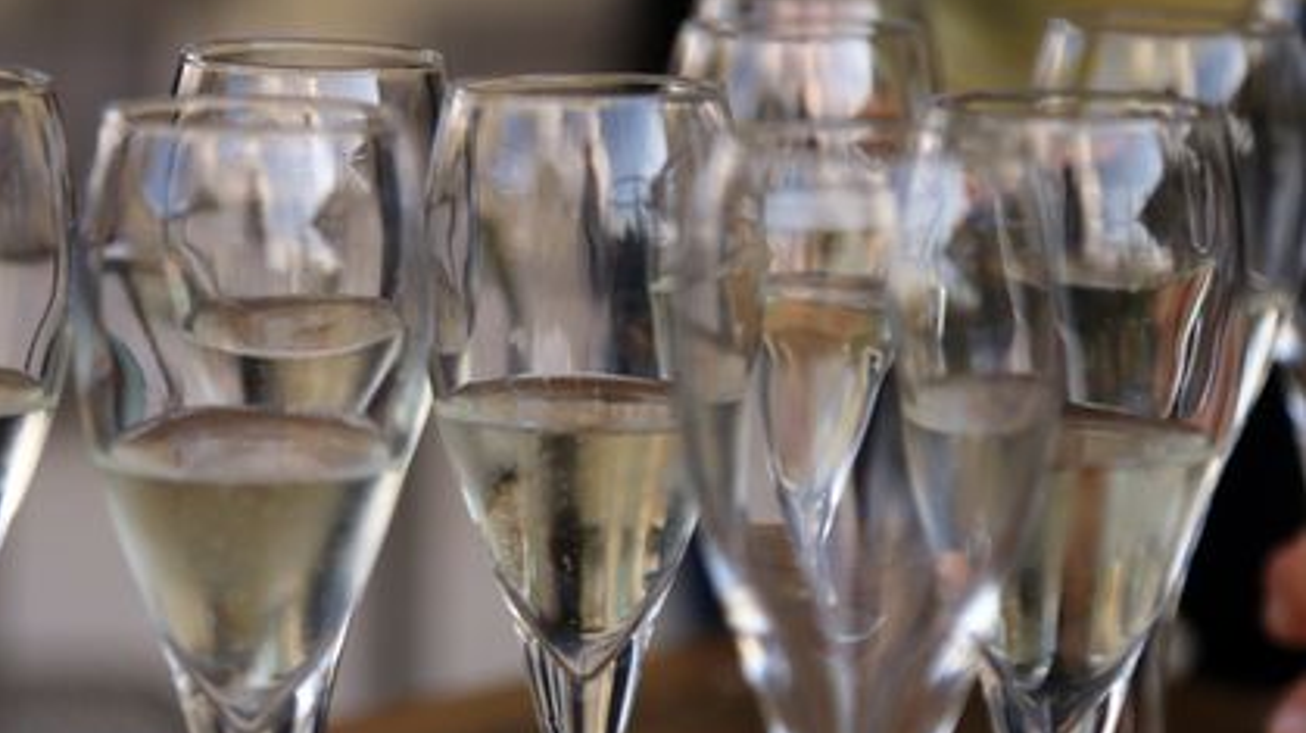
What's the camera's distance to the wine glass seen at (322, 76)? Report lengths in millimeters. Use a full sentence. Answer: In camera coordinates, the wine glass seen at (322, 76) has a depth of 845 millimeters.
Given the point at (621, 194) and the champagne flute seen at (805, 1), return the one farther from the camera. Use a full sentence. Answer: When the point at (621, 194) and the champagne flute seen at (805, 1) are compared by camera distance, the farther is the champagne flute seen at (805, 1).
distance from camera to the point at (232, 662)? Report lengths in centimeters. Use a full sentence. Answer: From the viewpoint of this photo, the point at (232, 662) is 74.5 centimeters away.
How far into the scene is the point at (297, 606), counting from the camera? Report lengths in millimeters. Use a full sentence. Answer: The point at (297, 606) sits 745 millimeters from the camera.
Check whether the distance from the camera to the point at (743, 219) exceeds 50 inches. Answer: No.
